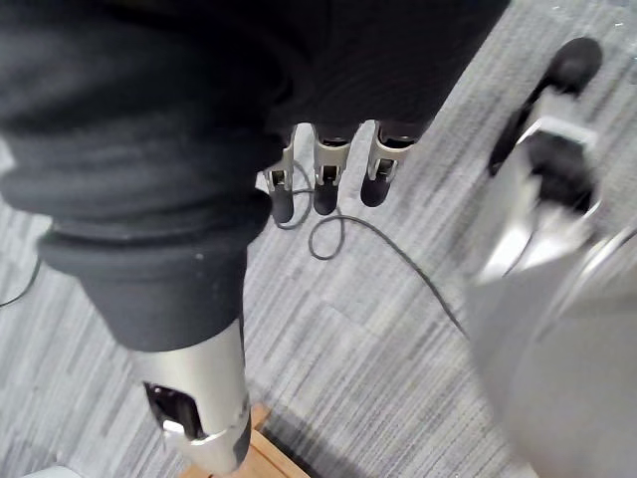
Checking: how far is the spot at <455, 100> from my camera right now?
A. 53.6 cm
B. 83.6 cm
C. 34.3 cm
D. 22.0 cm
A.
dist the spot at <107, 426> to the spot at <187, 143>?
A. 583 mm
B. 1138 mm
B.
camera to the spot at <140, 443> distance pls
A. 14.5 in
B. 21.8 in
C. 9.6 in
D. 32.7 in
D.
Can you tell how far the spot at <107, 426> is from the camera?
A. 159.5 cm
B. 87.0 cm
B.
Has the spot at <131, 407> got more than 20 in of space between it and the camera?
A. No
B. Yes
B.
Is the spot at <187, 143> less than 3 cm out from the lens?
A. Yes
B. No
B.
